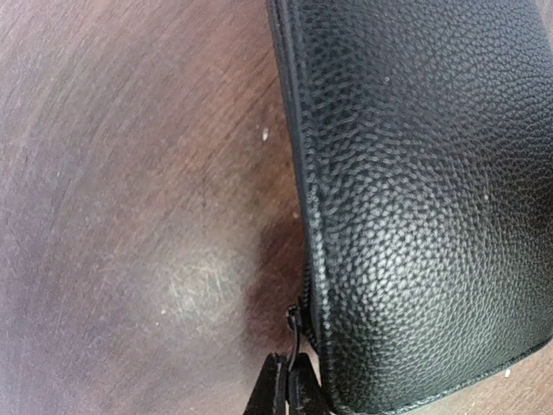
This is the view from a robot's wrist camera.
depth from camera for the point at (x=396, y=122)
About 3.1 in from the camera.
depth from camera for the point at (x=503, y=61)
About 3.1 in from the camera.
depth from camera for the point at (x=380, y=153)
About 3.1 in from the camera.
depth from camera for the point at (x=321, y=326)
About 3.1 in from the camera.
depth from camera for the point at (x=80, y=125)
About 3.7 in from the camera.
